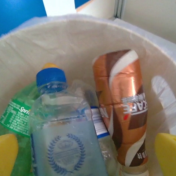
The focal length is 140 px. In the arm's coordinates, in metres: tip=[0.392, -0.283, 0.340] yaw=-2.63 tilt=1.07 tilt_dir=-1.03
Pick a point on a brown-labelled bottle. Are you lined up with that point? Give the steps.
Brown-labelled bottle: pixel (123, 110)
Going straight down, the gripper lands at: (88, 153)
Offset right in the image ≈ 0.039 m
Offset up in the image ≈ 0.045 m
Image right, in the arm's axes = (cos(yaw), sin(yaw)) = (cos(-2.63), sin(-2.63)) = (-0.872, -0.490)
Image up, in the arm's axes = (-sin(yaw), cos(yaw)) = (0.490, -0.872)
Move = offset right × image right + offset up × image up = 0.039 × (-0.872, -0.490) + 0.045 × (0.490, -0.872) = (-0.012, -0.058) m
New position = tip + move = (0.392, -0.283) + (-0.012, -0.058) = (0.380, -0.341) m
Length of the move = √((-0.012)² + (-0.058)²) = 0.059 m
Lined up (within 0.02 m)? 0.059 ≥ 0.02, so no
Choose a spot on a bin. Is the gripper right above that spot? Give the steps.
Bin: pixel (171, 91)
Going straight down, the gripper lands at: (88, 153)
Offset right in the image ≈ 0.092 m
Offset up in the image ≈ 0.062 m
Image right, in the arm's axes = (cos(yaw), sin(yaw)) = (cos(-2.63), sin(-2.63)) = (-0.872, -0.490)
Image up, in the arm's axes = (-sin(yaw), cos(yaw)) = (0.490, -0.872)
Move = offset right × image right + offset up × image up = 0.092 × (-0.872, -0.490) + 0.062 × (0.490, -0.872) = (-0.050, -0.099) m
New position = tip + move = (0.392, -0.283) + (-0.050, -0.099) = (0.342, -0.382) m
Length of the move = √((-0.050)² + (-0.099)²) = 0.111 m
Lined up (within 0.02 m)? 0.111 ≥ 0.02, so no
